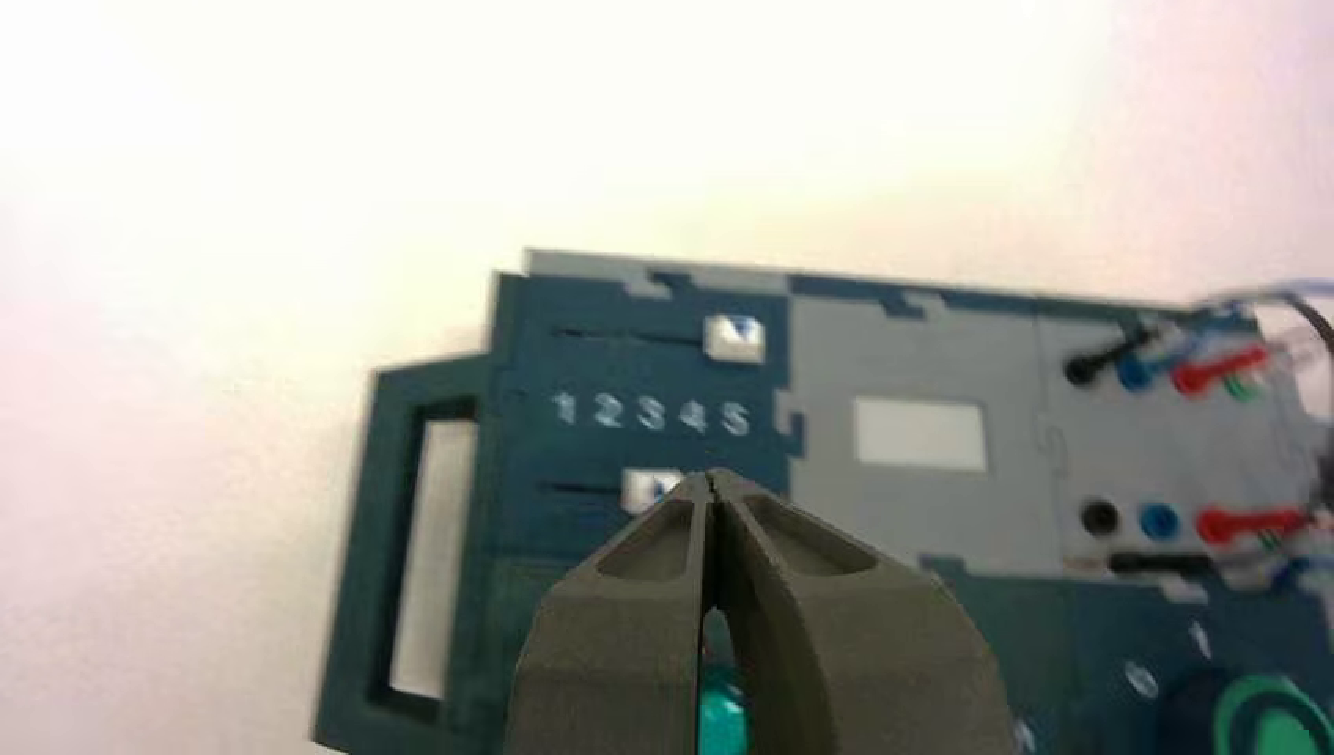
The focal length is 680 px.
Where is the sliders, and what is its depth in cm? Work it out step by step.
Position in the image: (735, 334)
Edge pixels: (703, 339), (765, 339)
Apparent span = 765 - 703 = 62 px
Actual span: about 2.1 cm
Depth = focal length * actual span / apparent span = 680 * 2.1 / 62 = 23.0 cm
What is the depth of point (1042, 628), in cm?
23.2
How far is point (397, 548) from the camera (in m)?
0.223
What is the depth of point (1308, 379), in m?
0.371
